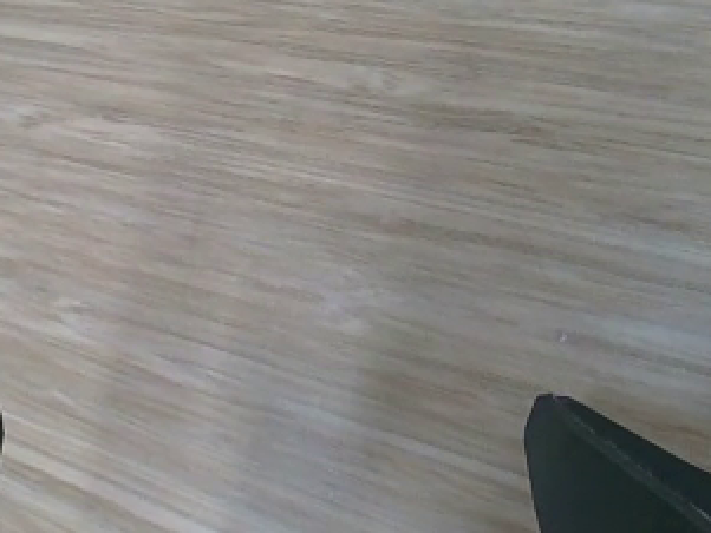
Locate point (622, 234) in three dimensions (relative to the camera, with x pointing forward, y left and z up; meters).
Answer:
(0.177, -0.049, 0.006)

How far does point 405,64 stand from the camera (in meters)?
0.198

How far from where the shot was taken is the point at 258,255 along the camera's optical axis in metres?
0.208

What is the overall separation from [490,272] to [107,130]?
0.105 m

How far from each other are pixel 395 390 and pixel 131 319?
0.070 m

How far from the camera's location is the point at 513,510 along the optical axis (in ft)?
0.589

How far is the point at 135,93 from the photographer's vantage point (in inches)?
8.94

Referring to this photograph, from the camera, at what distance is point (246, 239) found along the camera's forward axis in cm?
21.0

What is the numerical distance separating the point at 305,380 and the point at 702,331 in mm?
80

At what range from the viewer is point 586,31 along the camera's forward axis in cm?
18.3

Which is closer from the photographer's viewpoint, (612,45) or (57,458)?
(612,45)

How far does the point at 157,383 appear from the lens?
216 millimetres

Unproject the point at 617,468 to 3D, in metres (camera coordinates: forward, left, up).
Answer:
(0.116, -0.032, -0.025)

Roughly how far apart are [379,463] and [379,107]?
0.075 metres

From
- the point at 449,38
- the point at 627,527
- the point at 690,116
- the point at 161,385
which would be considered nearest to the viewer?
the point at 627,527

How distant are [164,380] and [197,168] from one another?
0.051 meters

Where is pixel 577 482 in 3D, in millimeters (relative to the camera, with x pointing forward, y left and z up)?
(131, -31, -30)

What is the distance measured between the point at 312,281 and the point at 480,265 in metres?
0.037

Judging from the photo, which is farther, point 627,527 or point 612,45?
point 612,45

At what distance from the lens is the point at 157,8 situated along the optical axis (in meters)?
0.227

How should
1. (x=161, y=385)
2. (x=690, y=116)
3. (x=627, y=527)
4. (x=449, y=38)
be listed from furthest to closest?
(x=161, y=385), (x=449, y=38), (x=690, y=116), (x=627, y=527)

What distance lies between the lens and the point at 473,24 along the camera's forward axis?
193 millimetres

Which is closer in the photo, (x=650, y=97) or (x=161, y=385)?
(x=650, y=97)
